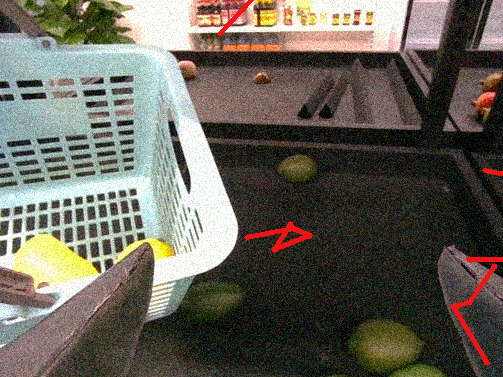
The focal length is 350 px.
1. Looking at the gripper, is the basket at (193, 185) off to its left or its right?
Left
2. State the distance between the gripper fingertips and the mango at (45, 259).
33.7 cm
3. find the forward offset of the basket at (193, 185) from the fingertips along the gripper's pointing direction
16.0 cm
